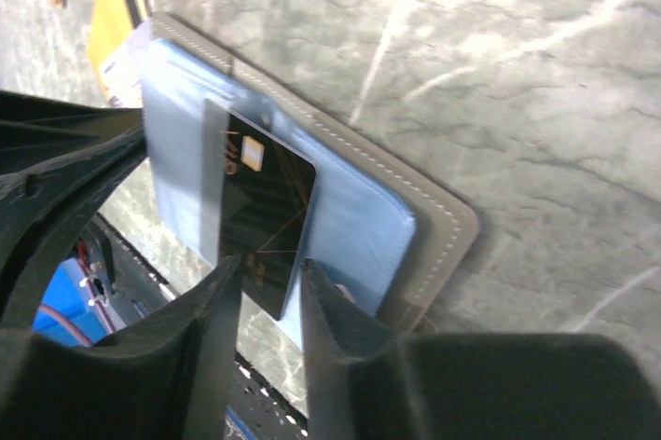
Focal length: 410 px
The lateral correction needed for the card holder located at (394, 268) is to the right.
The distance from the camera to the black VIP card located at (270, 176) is 0.140 m.
